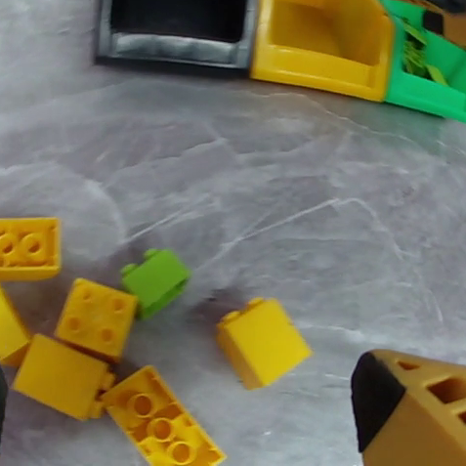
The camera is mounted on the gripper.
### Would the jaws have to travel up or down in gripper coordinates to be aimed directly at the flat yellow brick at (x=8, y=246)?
To aim directly at the flat yellow brick at (x=8, y=246), the end effector must shift, in its own frame, down.

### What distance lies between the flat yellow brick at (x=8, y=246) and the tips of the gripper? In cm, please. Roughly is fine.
The flat yellow brick at (x=8, y=246) is 17 centimeters away.

